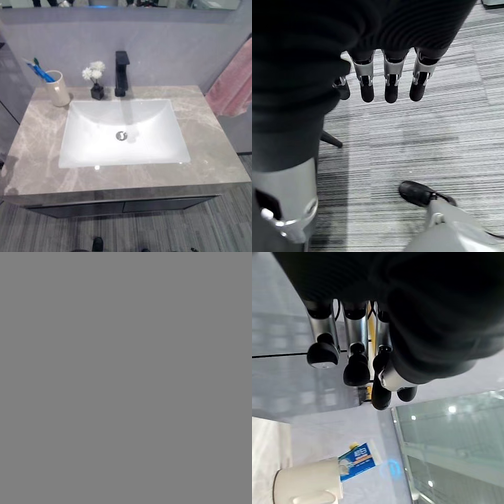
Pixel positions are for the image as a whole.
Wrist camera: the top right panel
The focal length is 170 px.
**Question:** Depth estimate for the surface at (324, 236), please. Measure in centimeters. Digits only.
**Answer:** 56.7

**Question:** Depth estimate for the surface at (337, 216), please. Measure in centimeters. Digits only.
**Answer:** 58.2

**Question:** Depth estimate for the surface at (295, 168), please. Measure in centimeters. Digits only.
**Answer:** 6.7

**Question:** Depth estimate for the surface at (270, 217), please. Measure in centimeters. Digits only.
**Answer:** 7.1

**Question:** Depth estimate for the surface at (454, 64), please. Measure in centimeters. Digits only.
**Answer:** 69.2

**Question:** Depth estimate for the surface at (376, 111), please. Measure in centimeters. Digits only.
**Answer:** 68.6

